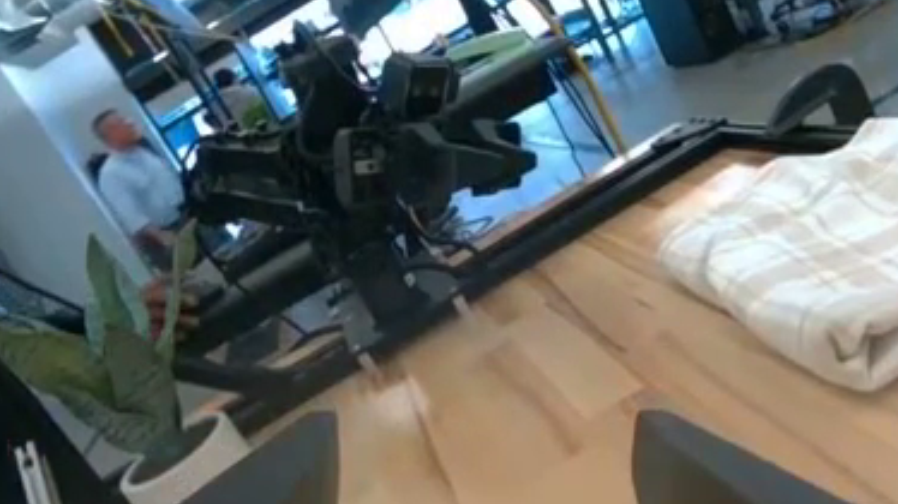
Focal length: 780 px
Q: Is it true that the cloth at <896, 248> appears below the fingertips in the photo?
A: no
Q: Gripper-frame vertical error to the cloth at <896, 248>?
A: 6.6 cm down
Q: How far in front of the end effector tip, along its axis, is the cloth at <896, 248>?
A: about 31.2 cm
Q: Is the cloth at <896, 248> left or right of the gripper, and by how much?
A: 24.8 cm right
